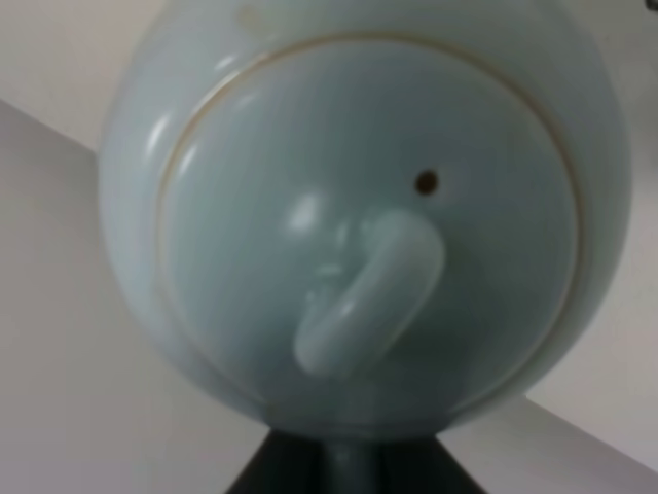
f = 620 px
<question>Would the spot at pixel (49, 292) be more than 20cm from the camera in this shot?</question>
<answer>Yes.</answer>
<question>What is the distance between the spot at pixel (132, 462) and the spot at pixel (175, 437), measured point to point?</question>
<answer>2.9cm.</answer>
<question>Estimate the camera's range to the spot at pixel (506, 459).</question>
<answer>39.0cm.</answer>
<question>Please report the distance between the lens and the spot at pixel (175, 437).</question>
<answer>39.5cm.</answer>
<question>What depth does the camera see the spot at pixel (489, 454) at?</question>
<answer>39.0cm.</answer>
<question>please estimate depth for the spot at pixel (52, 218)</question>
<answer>41.9cm.</answer>
